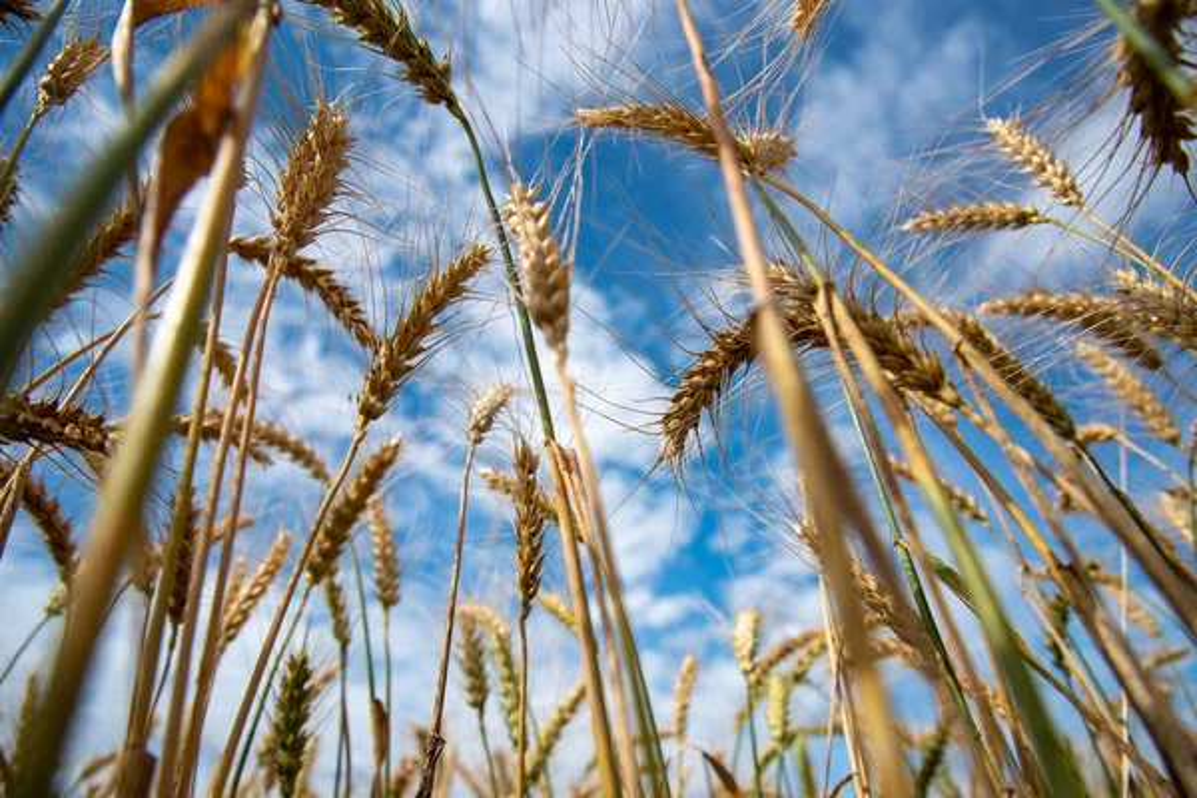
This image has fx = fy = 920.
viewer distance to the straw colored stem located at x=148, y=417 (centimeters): 15
